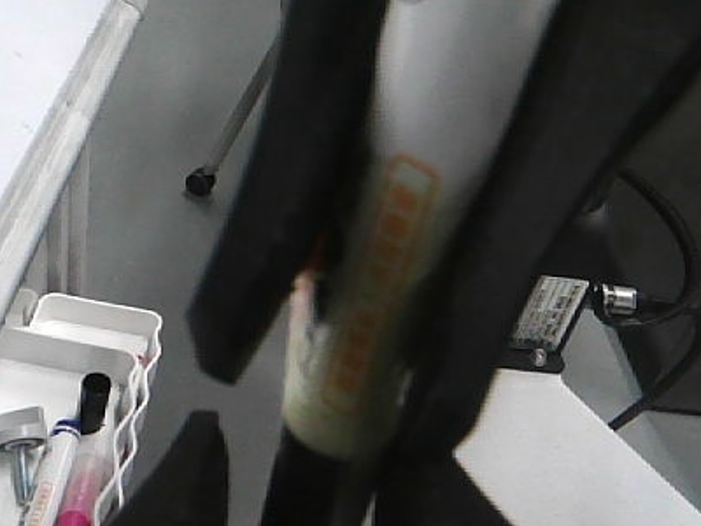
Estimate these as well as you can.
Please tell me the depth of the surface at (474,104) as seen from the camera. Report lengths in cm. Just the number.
8.2
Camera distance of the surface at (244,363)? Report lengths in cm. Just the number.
9.5
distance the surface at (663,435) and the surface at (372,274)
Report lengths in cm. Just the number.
172.3
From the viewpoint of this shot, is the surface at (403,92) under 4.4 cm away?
No.
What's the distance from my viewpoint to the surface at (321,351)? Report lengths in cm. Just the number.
9.5
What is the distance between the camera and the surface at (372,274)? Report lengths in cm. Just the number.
9.0
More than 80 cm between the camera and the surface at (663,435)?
Yes.
